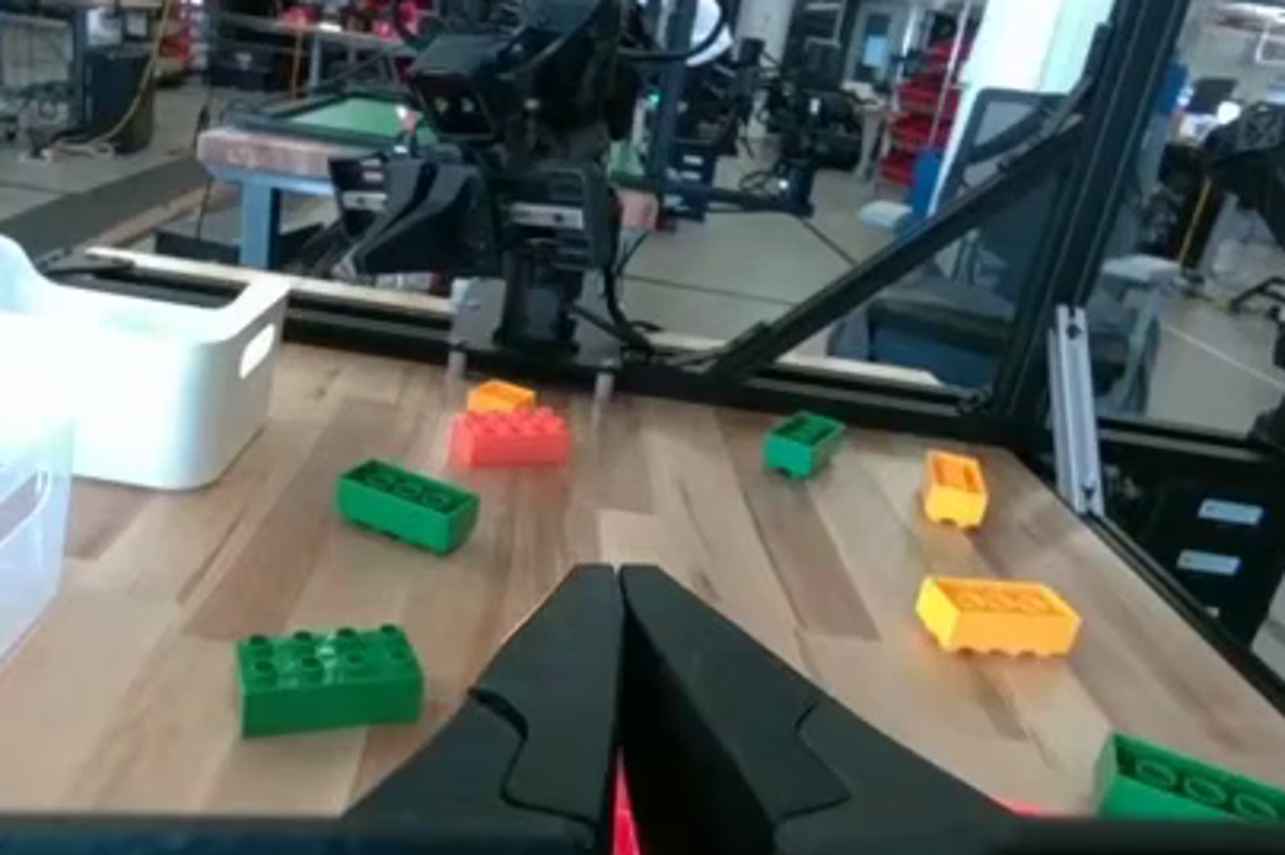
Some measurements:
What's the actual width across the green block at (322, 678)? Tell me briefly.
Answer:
33 mm or so.
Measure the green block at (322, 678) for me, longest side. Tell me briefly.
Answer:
close to 63 mm
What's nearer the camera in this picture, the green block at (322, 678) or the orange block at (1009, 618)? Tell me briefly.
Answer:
the green block
